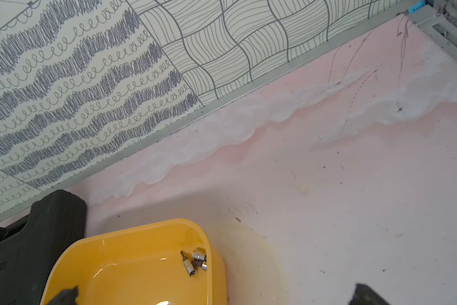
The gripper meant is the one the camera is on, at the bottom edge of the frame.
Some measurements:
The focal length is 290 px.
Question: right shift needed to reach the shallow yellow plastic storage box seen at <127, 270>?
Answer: no

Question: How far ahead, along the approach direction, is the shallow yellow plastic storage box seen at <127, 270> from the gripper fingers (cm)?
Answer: Something like 21.9 cm.

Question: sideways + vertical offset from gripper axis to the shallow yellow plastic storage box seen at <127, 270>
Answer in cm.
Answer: It's 11.9 cm left and 24.8 cm down in the gripper's frame.

